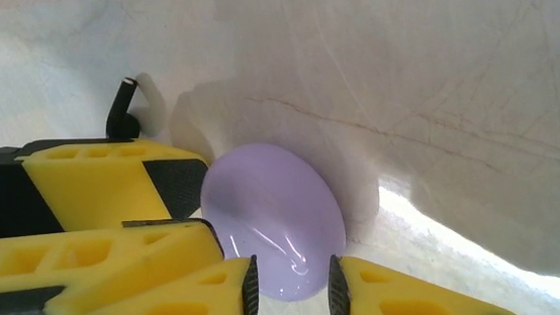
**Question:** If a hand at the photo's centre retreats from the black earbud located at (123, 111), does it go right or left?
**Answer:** Right.

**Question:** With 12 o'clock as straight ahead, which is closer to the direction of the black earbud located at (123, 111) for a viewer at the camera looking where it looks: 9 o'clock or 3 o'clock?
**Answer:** 9 o'clock.

